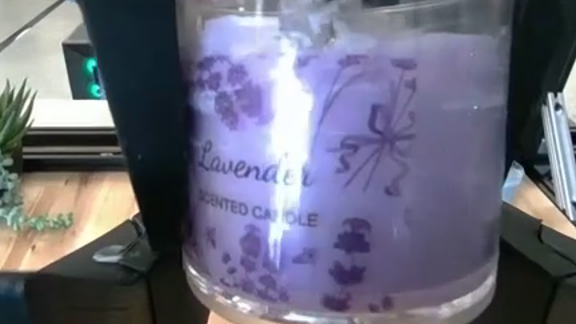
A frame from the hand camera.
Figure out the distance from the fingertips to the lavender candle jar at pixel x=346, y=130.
6.4 cm

